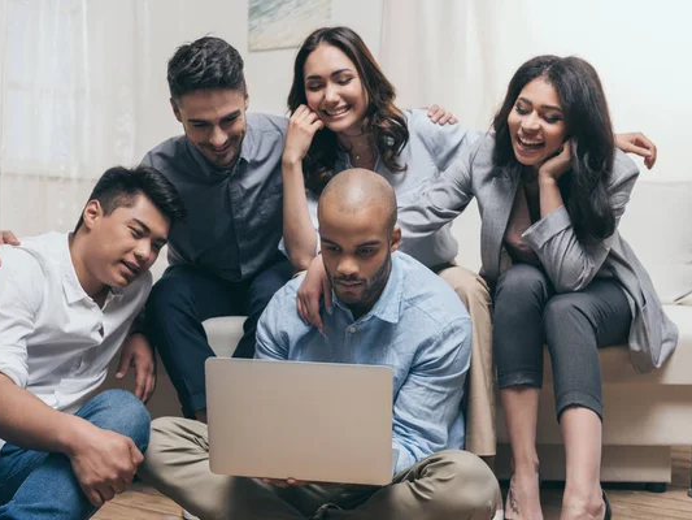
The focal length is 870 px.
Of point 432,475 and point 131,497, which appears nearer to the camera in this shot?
point 432,475

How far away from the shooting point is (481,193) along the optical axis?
77.0 inches

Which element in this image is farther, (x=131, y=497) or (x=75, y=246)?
(x=131, y=497)

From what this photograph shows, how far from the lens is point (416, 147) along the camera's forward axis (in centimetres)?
211

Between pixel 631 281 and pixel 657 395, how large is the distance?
33 centimetres

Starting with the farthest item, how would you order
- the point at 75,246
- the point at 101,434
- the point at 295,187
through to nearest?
the point at 295,187 > the point at 75,246 > the point at 101,434

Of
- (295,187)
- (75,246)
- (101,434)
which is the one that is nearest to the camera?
(101,434)

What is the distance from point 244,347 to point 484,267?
583 millimetres

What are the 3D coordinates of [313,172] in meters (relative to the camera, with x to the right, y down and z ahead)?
(-0.08, -0.21, 2.10)

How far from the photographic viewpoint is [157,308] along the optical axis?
1.95m

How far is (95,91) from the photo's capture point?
3129 millimetres

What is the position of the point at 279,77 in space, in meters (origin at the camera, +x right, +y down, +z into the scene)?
(-0.27, -0.75, 3.57)

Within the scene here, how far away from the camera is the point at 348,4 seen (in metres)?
3.38

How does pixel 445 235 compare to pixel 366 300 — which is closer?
pixel 366 300

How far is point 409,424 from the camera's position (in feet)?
5.10

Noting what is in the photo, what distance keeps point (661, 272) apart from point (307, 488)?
4.62 ft

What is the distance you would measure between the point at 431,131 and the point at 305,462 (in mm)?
1011

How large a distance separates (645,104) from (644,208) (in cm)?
57

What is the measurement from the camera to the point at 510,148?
6.38 feet

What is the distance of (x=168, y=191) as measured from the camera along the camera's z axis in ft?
5.71

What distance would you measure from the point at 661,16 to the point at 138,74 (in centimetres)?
192

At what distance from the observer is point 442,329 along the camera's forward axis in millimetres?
1600

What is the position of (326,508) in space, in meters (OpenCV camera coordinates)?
(-0.03, 0.44, 1.56)
